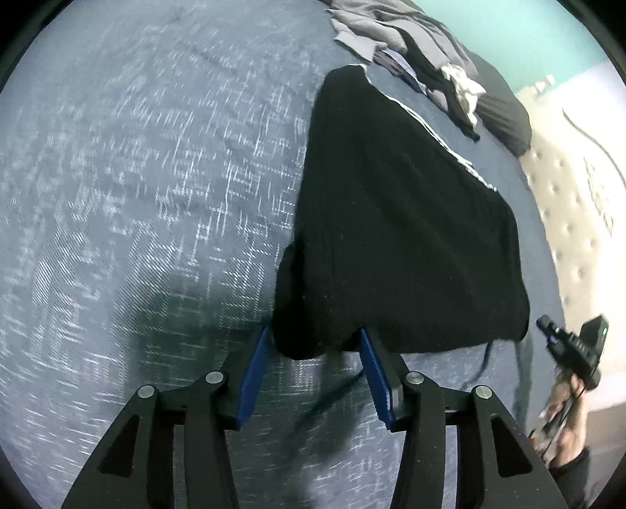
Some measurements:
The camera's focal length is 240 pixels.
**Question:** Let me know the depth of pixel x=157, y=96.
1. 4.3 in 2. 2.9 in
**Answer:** 1.

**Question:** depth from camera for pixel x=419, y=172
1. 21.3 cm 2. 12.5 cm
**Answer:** 1.

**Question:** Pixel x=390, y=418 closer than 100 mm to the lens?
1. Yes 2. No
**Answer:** 1.

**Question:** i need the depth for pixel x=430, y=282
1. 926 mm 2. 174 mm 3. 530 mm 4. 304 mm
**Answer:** 2.

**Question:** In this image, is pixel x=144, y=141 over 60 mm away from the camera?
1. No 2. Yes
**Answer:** 2.

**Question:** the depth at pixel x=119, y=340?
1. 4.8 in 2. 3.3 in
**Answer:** 2.

